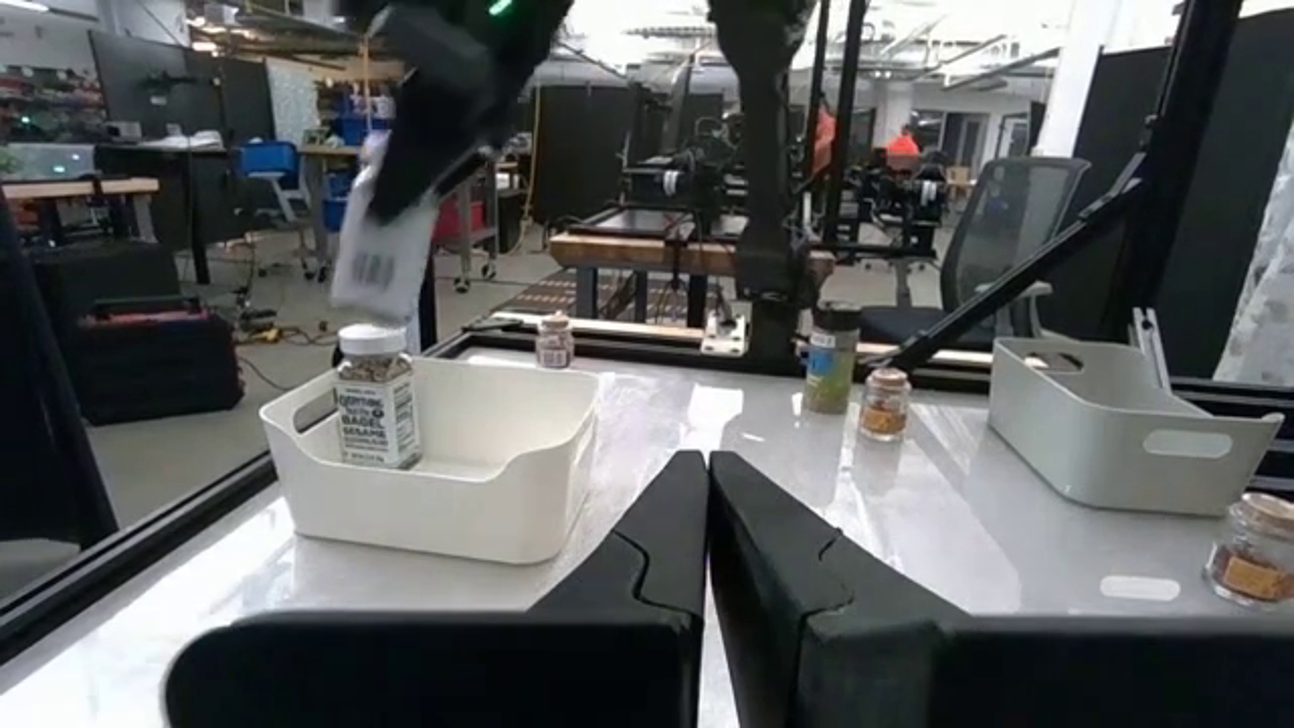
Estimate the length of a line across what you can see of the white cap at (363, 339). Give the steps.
Real size ≈ 3.6 cm
Endpoints: (340, 339), (405, 339)
Apparent size = 405 − 340 = 65 px
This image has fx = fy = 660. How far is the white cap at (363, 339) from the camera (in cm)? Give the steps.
Depth = focal length × real size / apparent size = 660 × 3.6 / 65 = 36.6 cm
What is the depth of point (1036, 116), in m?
3.682
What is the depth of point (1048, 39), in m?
3.570
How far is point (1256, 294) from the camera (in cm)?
245.1
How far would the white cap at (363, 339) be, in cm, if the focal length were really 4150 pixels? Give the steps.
Depth = focal length × real size / apparent size = 4150 × 3.6 / 65 = 229.8 cm
